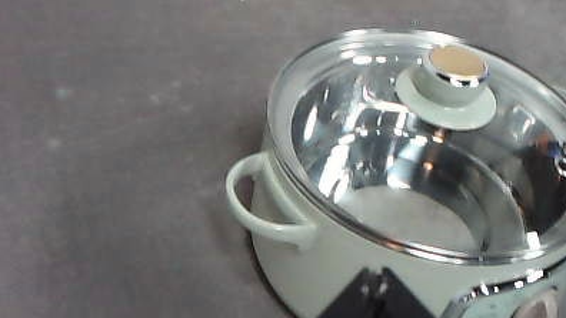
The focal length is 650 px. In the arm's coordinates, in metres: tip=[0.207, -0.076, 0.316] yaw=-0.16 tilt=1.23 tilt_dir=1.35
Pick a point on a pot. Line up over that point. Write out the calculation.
Pot: at (422, 193)
Spot straight below the gripper: below the picture
Offset right in the picture ≈ 0.090 m
Offset up in the picture ≈ 0.329 m
Picture right, in the arm's axes = (cos(yaw), sin(yaw)) = (cos(-0.16), sin(-0.16)) = (0.987, -0.159)
Picture up, in the arm's axes = (-sin(yaw), cos(yaw)) = (0.159, 0.987)
Move = offset right · picture right + offset up · picture up = 0.090 · (0.987, -0.159) + 0.329 · (0.159, 0.987) = (0.141, 0.310) m
Target = tip + move = (0.207, -0.076) + (0.141, 0.310) = (0.348, 0.234) m
Distance to move = √(0.141² + 0.310²) = 0.341 m
Already lined up (within 0.02 m)? 0.341 ≥ 0.02, so no
